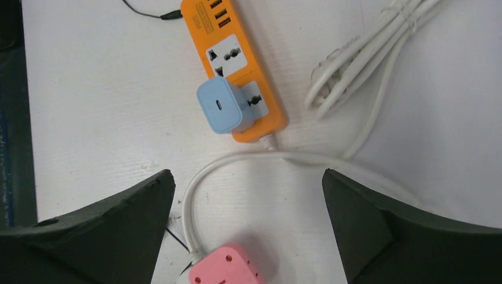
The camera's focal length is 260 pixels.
How far back from the lens is the light blue charger plug, in inches? Return JSON. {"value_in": 8}
Determine whether the orange rectangular plastic power strip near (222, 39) is within 10 in of the end-effector fingertips. Return JSON. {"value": true}
Should the hand be moved left or right to match up with the light blue charger plug? Return JSON. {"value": "left"}
